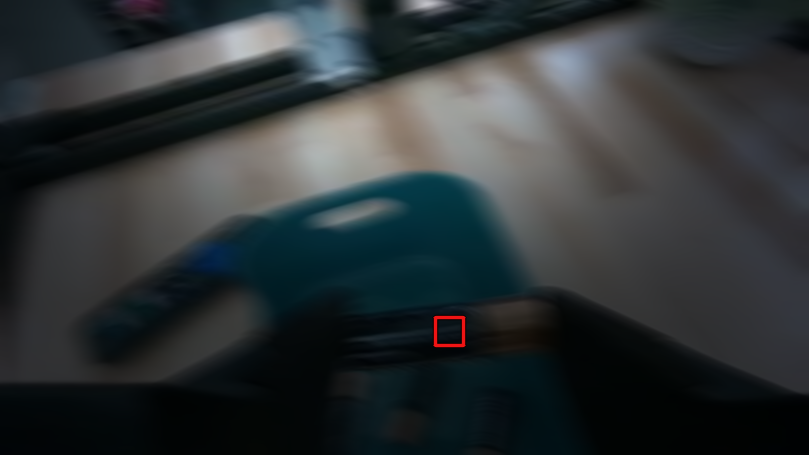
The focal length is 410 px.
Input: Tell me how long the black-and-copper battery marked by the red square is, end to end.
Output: 4.6 cm.
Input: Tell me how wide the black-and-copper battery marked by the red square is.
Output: 1.3 cm.
